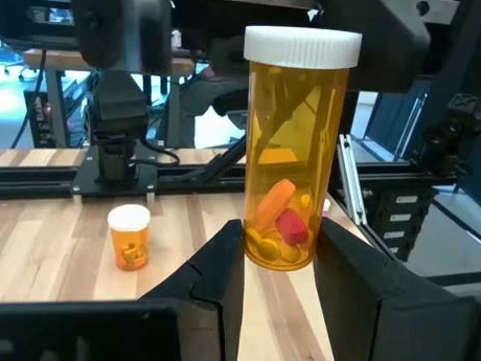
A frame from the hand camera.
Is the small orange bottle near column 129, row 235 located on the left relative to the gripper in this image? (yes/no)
yes

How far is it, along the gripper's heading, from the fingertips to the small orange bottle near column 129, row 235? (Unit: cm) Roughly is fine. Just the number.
23

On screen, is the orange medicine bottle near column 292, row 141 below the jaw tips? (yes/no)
no

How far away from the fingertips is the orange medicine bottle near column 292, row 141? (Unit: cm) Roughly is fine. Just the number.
4

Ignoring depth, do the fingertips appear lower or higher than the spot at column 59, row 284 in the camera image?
higher

